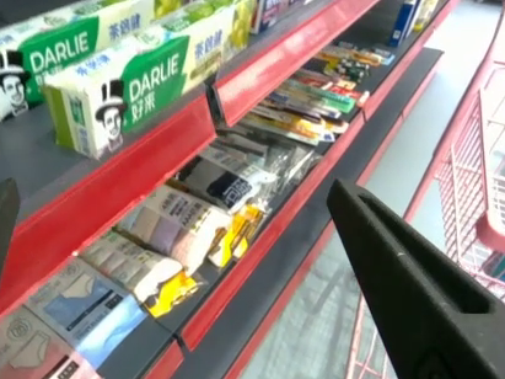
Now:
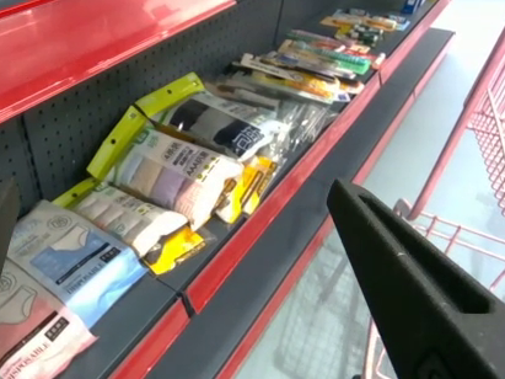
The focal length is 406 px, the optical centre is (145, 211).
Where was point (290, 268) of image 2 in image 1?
[280, 293]
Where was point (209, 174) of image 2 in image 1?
[202, 224]
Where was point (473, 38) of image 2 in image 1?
[461, 56]
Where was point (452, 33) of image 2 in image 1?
[441, 53]
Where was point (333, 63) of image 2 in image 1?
[321, 101]
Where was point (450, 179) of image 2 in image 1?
[435, 199]
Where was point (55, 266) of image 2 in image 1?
[66, 313]
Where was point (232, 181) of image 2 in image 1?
[223, 230]
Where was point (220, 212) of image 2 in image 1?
[212, 257]
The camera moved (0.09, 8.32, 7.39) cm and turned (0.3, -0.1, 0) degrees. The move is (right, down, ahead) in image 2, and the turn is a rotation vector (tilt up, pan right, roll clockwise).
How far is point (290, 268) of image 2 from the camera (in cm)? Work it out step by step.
Same point in image 1: (280, 293)
Lens distortion: small
Without the rotation = (280, 293) rotated by (-0.3, 0.1, 0) degrees = (281, 295)
Shift in y = 295 - 268 = 27 px
Pixels from centre = 295 - 211 = 84 px
Depth = (focal length * move down - pixels from centre * move ahead) / shift = (406 * 8.32 - 84 * 7.39) / 27 = (3377.92 - 620.76) / 27 = 2757.16 / 27 = 102.1 cm
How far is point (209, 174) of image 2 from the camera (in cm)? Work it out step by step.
Same point in image 1: (202, 224)
Lens distortion: small
Without the rotation = (202, 224) rotated by (-0.3, 0.1, 0) degrees = (203, 226)
Shift in y = 226 - 174 = 52 px
Pixels from centre = 226 - 211 = 15 px
Depth = (focal length * move down - pixels from centre * move ahead) / shift = (406 * 8.32 - 15 * 7.39) / 52 = (3377.92 - 110.85) / 52 = 3267.07 / 52 = 62.8 cm
